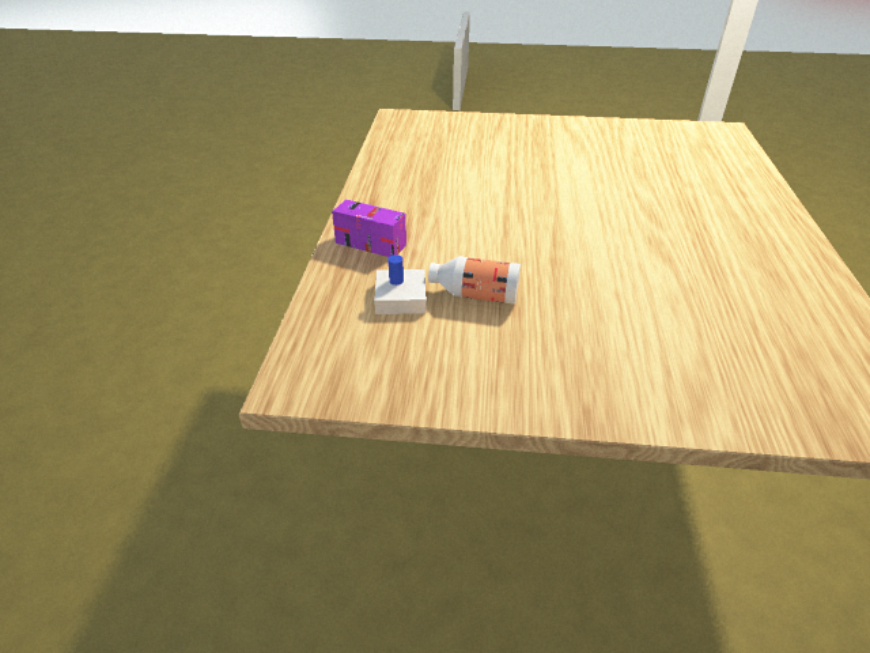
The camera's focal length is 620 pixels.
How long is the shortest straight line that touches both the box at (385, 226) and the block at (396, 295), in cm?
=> 6.8
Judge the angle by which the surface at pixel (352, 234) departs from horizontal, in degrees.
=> 90
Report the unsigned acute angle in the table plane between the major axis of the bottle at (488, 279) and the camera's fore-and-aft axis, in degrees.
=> 77
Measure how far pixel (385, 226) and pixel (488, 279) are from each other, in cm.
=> 20.8
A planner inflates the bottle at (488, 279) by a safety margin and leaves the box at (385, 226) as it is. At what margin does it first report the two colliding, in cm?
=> 9.4
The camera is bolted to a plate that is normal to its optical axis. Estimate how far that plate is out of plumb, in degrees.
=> 40
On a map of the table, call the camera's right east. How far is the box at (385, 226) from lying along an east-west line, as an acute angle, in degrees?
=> 24
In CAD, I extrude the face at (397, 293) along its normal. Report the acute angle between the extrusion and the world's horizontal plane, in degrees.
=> 89
